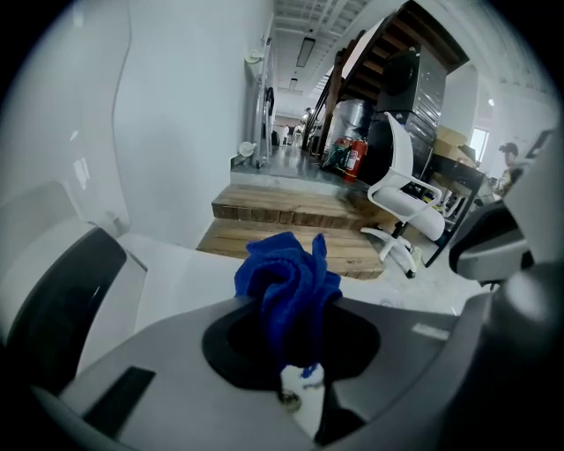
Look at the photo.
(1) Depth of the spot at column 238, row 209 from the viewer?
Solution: about 761mm
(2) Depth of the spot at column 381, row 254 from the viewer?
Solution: about 731mm
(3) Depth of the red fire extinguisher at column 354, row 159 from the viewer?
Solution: about 1158mm
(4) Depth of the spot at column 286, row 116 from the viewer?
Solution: about 4029mm
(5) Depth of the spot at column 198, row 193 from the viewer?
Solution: about 561mm
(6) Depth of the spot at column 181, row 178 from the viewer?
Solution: about 411mm
